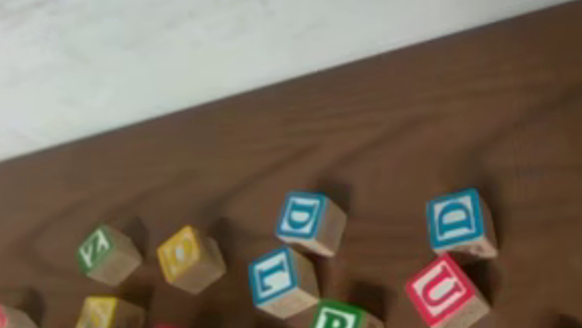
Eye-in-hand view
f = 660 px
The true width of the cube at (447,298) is 0.031 m.
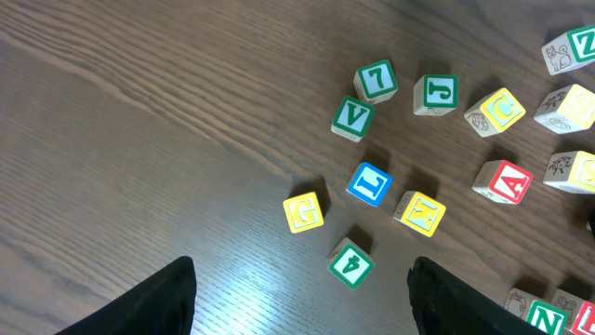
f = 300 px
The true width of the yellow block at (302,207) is 0.029 m.
